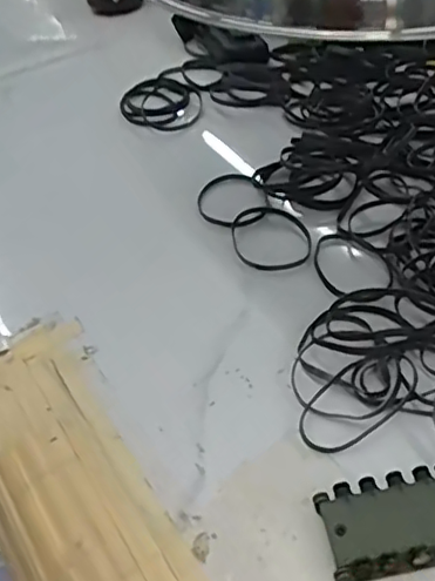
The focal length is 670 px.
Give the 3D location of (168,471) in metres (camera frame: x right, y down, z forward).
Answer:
(-0.025, 0.095, 0.347)

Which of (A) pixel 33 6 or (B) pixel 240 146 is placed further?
(A) pixel 33 6

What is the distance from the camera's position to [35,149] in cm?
58.0

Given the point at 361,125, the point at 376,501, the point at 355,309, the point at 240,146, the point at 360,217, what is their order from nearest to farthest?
1. the point at 376,501
2. the point at 355,309
3. the point at 360,217
4. the point at 361,125
5. the point at 240,146

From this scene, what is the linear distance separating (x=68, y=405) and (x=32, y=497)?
0.207ft

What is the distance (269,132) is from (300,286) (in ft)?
0.71

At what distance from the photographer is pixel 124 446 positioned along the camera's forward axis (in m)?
0.36

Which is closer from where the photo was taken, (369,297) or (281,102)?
(369,297)

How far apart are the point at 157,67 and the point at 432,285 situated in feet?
1.37

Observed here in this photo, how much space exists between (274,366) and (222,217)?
0.488 feet

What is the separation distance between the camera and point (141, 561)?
0.31 metres

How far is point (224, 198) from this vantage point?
51.5 centimetres

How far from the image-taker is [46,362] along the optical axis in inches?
16.28

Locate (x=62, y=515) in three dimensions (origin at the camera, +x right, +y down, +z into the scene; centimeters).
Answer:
(-7.5, 11.0, 32.6)

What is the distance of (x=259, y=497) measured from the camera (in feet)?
1.08

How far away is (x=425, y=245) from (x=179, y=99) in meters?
0.30

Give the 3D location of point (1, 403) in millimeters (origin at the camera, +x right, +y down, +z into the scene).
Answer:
(-126, 66, 395)

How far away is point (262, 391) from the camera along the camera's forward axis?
0.38 meters

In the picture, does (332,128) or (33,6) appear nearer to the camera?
(332,128)

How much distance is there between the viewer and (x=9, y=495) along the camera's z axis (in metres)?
0.34

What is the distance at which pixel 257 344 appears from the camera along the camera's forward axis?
40.5cm

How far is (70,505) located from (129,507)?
0.094ft

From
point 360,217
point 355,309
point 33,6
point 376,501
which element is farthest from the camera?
point 33,6
